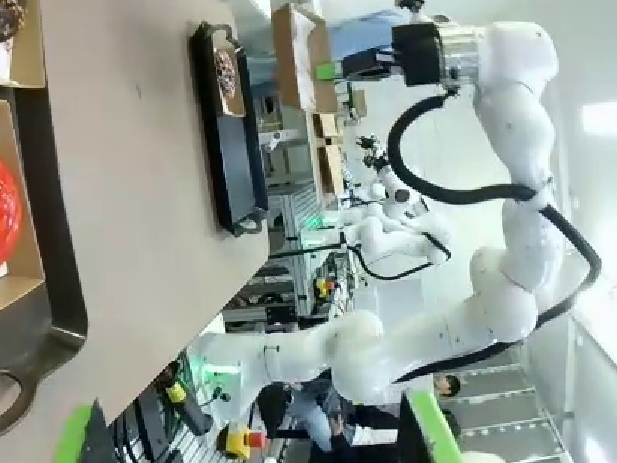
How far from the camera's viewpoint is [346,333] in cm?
111.8

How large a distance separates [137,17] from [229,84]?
29.6 cm

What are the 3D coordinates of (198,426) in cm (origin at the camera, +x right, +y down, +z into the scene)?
(-20.8, 37.5, 98.1)

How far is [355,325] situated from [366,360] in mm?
97

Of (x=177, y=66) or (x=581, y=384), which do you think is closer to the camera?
(x=177, y=66)

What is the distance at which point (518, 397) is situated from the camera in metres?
4.71

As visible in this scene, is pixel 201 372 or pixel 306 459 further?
pixel 306 459

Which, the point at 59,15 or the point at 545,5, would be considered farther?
the point at 545,5

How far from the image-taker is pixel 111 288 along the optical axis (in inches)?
21.93

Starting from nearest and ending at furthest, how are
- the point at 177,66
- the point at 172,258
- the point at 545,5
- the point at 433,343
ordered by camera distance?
the point at 172,258 → the point at 177,66 → the point at 433,343 → the point at 545,5

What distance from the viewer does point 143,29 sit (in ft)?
2.29

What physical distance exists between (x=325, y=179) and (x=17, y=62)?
90.56 inches

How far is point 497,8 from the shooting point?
428.2 centimetres

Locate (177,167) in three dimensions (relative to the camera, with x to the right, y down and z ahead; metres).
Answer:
(-0.191, -0.095, 0.775)

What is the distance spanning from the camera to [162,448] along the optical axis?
0.88m

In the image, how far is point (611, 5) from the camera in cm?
255.7

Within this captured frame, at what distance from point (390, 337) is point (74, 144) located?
0.74 meters

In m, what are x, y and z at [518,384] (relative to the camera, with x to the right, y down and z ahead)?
(2.057, 1.469, 4.863)

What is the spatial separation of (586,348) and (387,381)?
129.70 inches

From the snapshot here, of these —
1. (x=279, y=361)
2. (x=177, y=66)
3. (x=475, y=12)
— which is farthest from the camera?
(x=475, y=12)

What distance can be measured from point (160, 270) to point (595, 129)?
3.28 meters

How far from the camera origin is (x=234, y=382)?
1.11m

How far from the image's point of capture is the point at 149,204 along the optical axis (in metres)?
0.67
